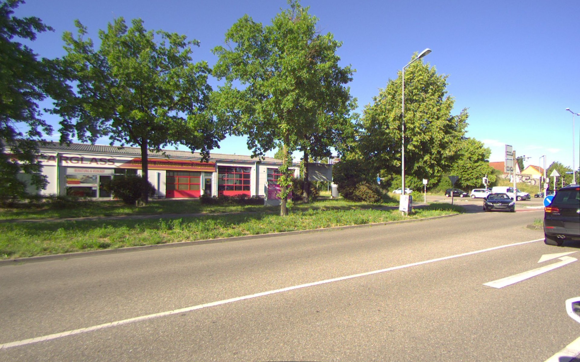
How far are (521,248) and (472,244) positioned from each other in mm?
1099

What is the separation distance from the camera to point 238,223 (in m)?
11.0

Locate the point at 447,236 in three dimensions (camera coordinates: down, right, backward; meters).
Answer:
(1.69, 5.12, -9.80)

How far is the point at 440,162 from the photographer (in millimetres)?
18542

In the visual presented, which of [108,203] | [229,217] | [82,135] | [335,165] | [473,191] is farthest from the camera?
[473,191]

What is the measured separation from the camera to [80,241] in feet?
25.7

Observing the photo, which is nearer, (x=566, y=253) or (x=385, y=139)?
(x=566, y=253)

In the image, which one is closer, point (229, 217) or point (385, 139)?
point (229, 217)

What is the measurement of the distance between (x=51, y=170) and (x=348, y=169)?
85.8 feet

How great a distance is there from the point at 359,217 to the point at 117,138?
14.4 meters

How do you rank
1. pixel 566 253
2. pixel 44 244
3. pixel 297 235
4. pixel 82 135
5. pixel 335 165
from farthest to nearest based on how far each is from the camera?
1. pixel 335 165
2. pixel 82 135
3. pixel 297 235
4. pixel 44 244
5. pixel 566 253

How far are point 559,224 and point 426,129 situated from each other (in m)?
10.4

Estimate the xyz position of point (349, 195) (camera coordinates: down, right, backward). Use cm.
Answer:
(111, 540, -2788)

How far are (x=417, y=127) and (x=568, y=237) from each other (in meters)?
10.1

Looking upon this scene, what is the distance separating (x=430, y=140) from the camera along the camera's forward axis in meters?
17.3

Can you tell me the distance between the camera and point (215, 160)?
3194 centimetres

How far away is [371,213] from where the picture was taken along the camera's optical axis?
15.1 meters

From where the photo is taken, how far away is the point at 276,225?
35.7ft

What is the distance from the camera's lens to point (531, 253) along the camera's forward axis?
7.00 metres

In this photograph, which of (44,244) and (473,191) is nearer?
(44,244)

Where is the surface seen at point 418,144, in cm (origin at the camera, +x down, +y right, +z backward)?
(-215, 735, -1726)

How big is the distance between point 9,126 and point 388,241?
13035mm

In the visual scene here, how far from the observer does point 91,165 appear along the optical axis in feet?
85.2
